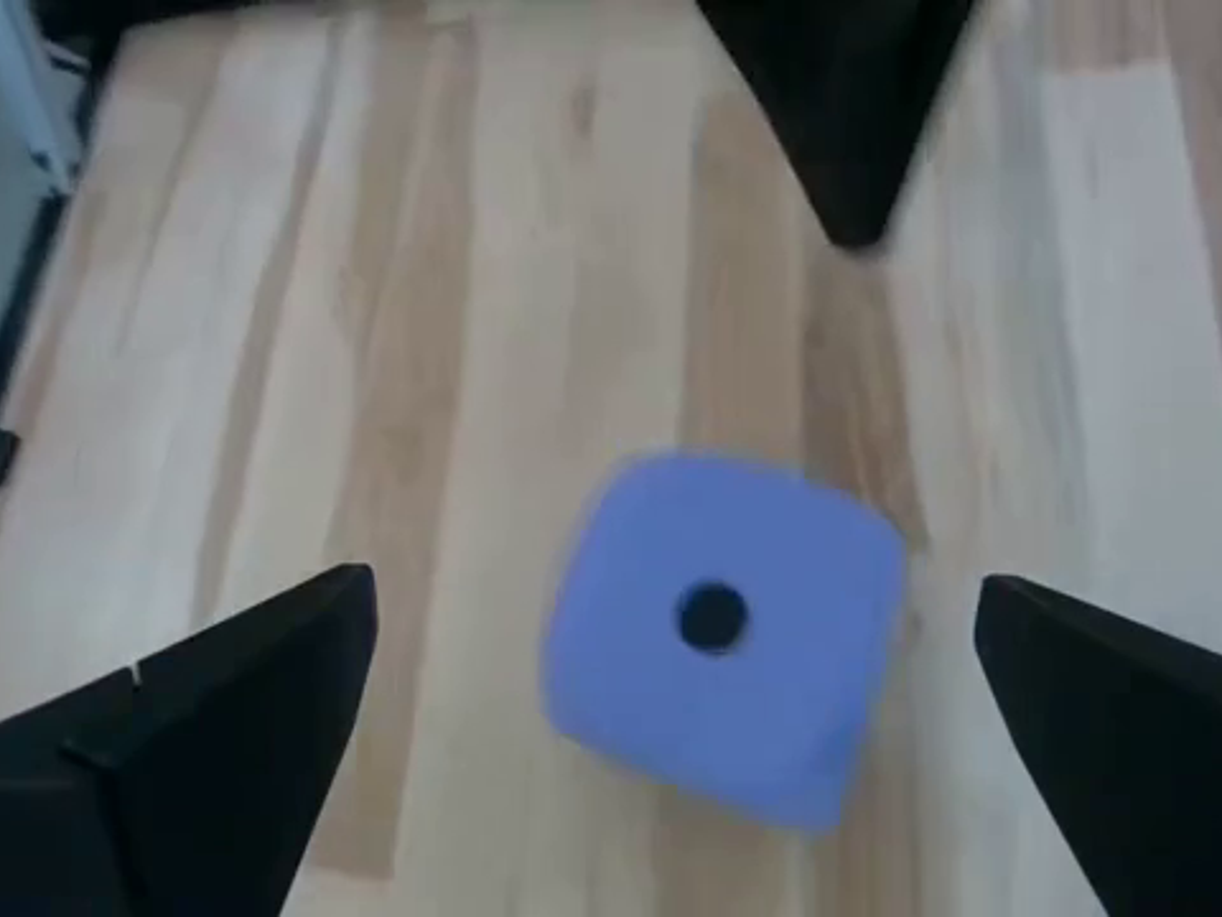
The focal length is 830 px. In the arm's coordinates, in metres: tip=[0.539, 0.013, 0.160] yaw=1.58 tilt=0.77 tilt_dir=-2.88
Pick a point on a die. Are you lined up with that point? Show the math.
Die: pixel (726, 632)
Spot straight below the gripper: (737, 682)
Offset right in the picture ≈ -0.002 m
Offset up in the picture ≈ 0.012 m
Picture right, in the arm's axes = (cos(yaw), sin(yaw)) = (cos(1.58), sin(1.58)) = (-0.009, 1.000)
Picture up, in the arm's axes = (-sin(yaw), cos(yaw)) = (-1.000, -0.009)
Move = offset right · picture right + offset up · picture up = -0.002 · (-0.009, 1.000) + 0.012 · (-1.000, -0.009) = (-0.012, -0.002) m
Target = tip + move = (0.539, 0.013) + (-0.012, -0.002) = (0.527, 0.011) m
Length of the move = √((-0.012)² + (-0.002)²) = 0.012 m
Lined up (within 0.02 m)? 0.012 < 0.02, so yes
